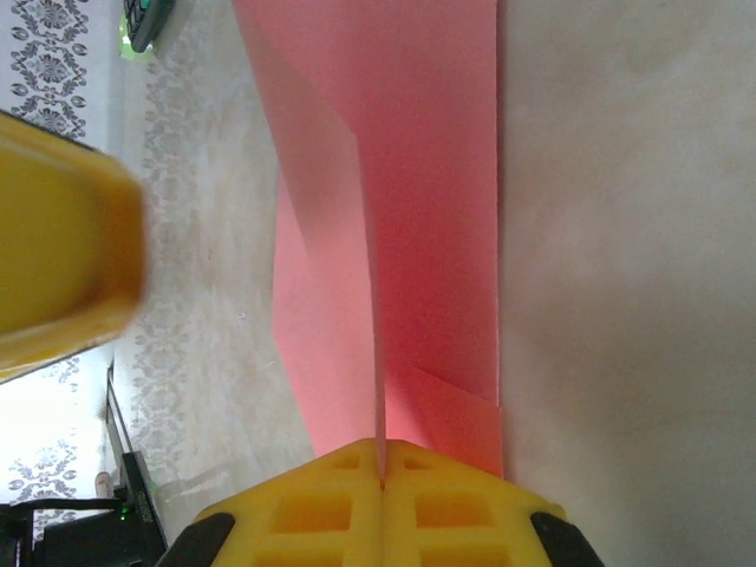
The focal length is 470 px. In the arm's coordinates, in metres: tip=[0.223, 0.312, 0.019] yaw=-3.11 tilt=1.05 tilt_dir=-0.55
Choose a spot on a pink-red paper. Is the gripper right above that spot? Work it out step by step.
Pink-red paper: pixel (379, 88)
Going straight down, the gripper lands at: (419, 455)
Error right in the image ~ -0.011 m
Error up in the image ~ 0.084 m
Image right, in the arm's axes = (cos(yaw), sin(yaw)) = (cos(-3.11), sin(-3.11)) = (-1.000, -0.032)
Image up, in the arm's axes = (-sin(yaw), cos(yaw)) = (0.032, -1.000)
Move = error right * image right + error up * image up = -0.011 * (-1.000, -0.032) + 0.084 * (0.032, -1.000) = (0.014, -0.084) m
New position = tip + move = (0.223, 0.312) + (0.014, -0.084) = (0.237, 0.228) m
Length of the move = sqrt(0.014**2 + (-0.084)**2) = 0.085 m
Lined up (within 0.02 m)? 0.085 >= 0.02, so no
